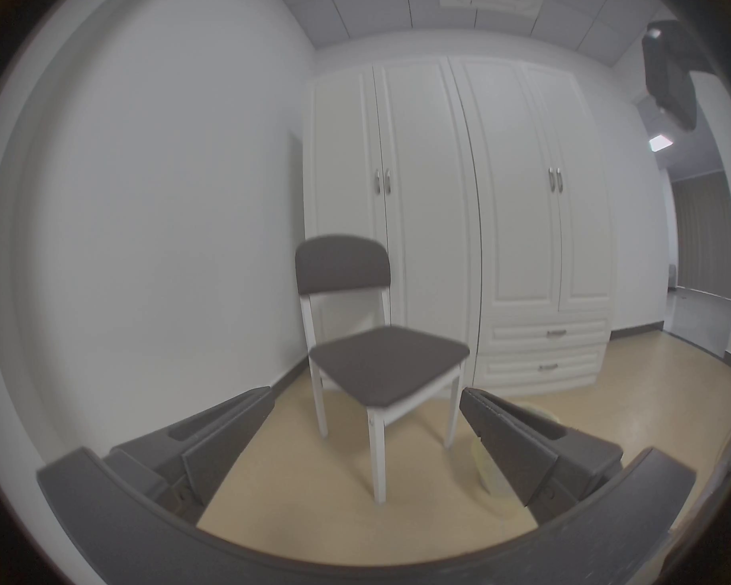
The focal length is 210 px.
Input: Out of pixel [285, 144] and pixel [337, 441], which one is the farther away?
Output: Pixel [285, 144] lies farther out.
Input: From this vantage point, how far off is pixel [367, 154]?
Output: Roughly 83.3 centimeters from the viewpoint.
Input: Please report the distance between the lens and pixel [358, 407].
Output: Maybe 94.3 centimeters.
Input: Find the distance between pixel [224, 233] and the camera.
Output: Its depth is about 73.1 centimeters.
